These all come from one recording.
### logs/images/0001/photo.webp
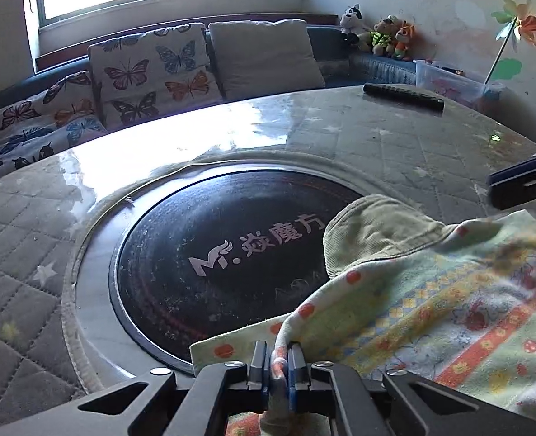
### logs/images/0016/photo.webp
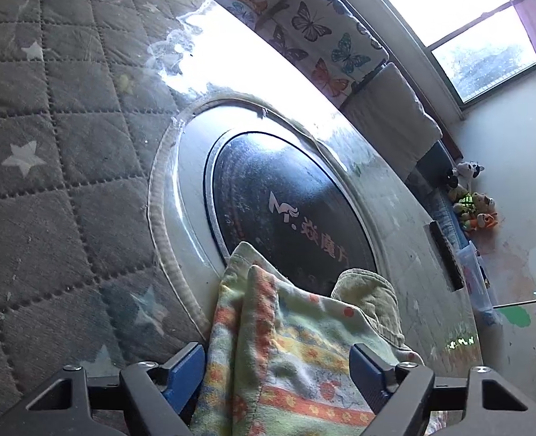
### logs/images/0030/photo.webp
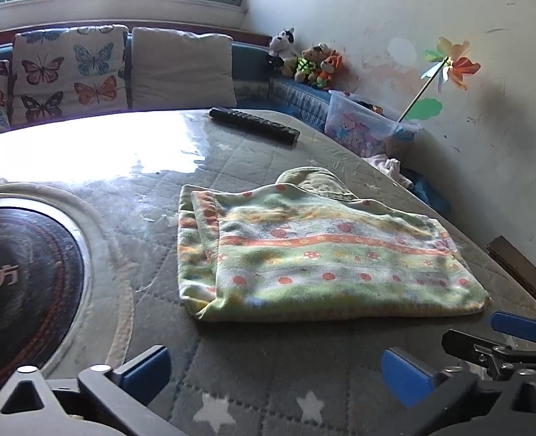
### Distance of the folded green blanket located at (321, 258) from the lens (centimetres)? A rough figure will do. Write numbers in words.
Twenty-six centimetres

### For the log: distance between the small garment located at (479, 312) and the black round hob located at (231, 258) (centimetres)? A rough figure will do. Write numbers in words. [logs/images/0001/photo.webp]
Seventeen centimetres

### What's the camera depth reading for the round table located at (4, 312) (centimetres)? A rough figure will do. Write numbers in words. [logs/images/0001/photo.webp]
Nineteen centimetres

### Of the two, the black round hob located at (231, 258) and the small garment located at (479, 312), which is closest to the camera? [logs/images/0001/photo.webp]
The small garment

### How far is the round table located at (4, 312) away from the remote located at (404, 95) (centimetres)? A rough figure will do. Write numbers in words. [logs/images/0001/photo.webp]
Sixty-eight centimetres

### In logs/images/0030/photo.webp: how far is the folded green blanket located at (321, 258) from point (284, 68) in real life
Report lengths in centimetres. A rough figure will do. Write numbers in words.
Two hundred centimetres

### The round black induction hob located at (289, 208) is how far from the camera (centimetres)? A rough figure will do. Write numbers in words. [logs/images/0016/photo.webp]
Thirty centimetres

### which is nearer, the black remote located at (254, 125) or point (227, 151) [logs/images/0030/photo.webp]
Point (227, 151)

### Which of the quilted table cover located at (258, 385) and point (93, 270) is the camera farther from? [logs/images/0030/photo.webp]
Point (93, 270)

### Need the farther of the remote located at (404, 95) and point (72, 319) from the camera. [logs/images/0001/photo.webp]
The remote located at (404, 95)

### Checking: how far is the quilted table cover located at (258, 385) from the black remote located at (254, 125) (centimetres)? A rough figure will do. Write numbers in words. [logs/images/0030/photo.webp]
Forty-seven centimetres

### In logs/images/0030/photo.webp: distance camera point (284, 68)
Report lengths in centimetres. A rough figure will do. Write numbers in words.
Two hundred centimetres

